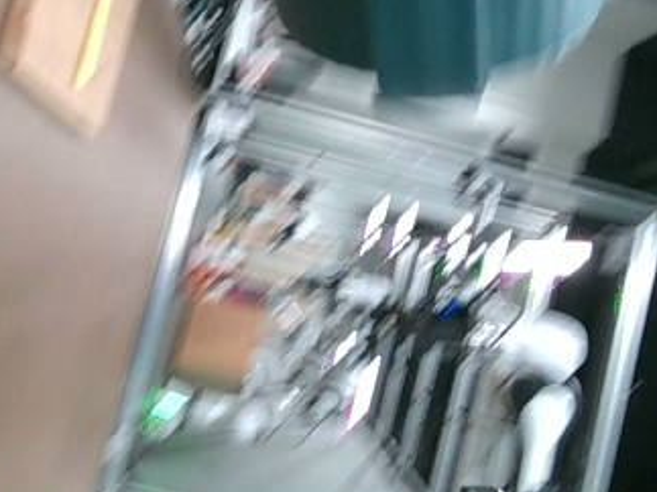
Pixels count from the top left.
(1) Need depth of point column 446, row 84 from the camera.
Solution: 165 mm
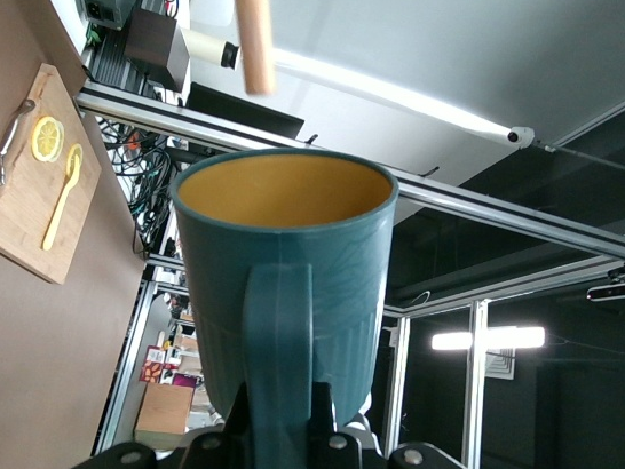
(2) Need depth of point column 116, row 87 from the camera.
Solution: 731 mm
